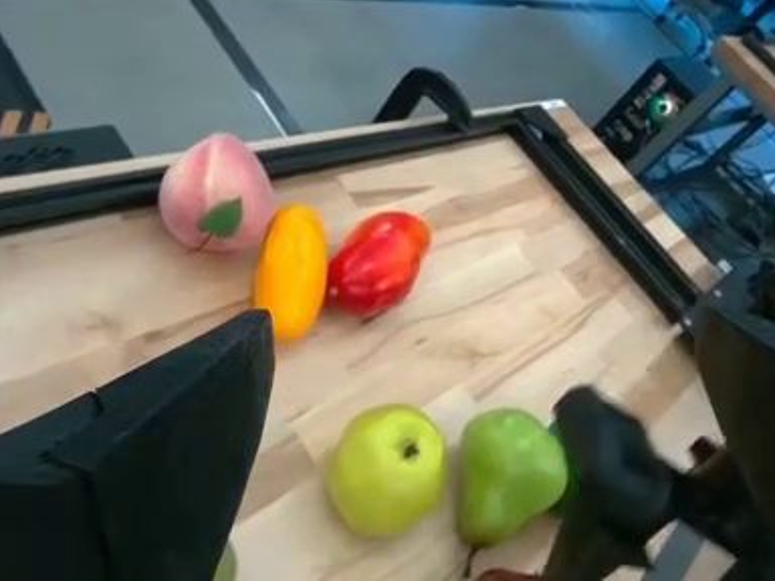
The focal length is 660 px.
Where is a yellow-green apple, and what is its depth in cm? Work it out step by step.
Location: (386, 479)
Edges: (386, 406), (386, 535)
Size in the image = 535 − 406 = 129 px
Real size ≈ 7.4 cm
Depth = focal length × real size / size in the image = 660 × 7.4 / 129 = 37.9 cm
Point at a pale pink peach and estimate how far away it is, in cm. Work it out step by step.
Location: (214, 174)
Edges: (216, 134), (216, 249)
Size in the image = 249 − 134 = 115 px
Real size ≈ 8.1 cm
Depth = focal length × real size / size in the image = 660 × 8.1 / 115 = 46.5 cm
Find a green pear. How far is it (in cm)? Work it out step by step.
Location: (511, 450)
Edges: (512, 410), (512, 533)
Size in the image = 533 − 410 = 123 px
Real size ≈ 7.9 cm
Depth = focal length × real size / size in the image = 660 × 7.9 / 123 = 42.4 cm
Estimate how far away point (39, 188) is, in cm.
42.9
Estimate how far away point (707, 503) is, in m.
0.27
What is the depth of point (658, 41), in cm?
484.6
